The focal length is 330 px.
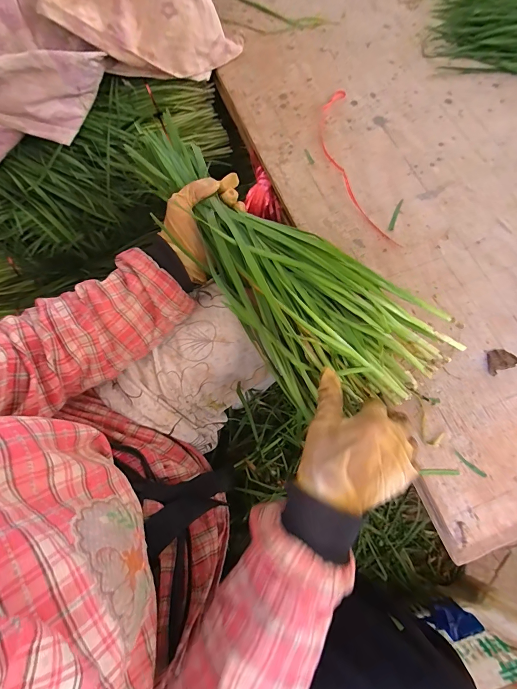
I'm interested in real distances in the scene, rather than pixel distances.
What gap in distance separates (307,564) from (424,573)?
59.3cm

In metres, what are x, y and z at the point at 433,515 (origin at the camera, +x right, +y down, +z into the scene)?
(0.196, 0.192, 0.368)

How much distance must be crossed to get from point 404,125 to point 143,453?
61.4 cm

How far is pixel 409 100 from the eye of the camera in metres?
0.540

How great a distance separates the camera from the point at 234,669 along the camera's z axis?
0.223 metres

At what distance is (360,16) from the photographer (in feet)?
2.011

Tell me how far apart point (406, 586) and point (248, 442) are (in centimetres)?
41.1

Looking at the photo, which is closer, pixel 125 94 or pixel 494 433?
pixel 494 433

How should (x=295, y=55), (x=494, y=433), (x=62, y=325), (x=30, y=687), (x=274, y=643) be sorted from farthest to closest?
(x=295, y=55) → (x=494, y=433) → (x=62, y=325) → (x=274, y=643) → (x=30, y=687)

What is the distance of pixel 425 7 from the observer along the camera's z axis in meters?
0.614

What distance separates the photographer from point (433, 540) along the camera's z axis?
66.8cm

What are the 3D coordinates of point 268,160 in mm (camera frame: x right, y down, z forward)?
(15, -283, 512)

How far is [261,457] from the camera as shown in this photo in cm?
61.1

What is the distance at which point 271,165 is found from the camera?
50.7 centimetres

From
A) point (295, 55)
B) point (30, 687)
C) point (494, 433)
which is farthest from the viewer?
point (295, 55)

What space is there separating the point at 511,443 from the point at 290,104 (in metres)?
0.587

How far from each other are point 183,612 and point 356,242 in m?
0.472

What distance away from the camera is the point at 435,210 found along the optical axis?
18.60 inches

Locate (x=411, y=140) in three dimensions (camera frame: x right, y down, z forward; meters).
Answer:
(0.239, -0.319, 0.516)

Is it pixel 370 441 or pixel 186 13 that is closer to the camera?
pixel 370 441

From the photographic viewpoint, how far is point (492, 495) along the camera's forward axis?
0.354m

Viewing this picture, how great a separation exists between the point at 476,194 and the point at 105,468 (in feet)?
1.922

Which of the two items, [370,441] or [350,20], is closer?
[370,441]
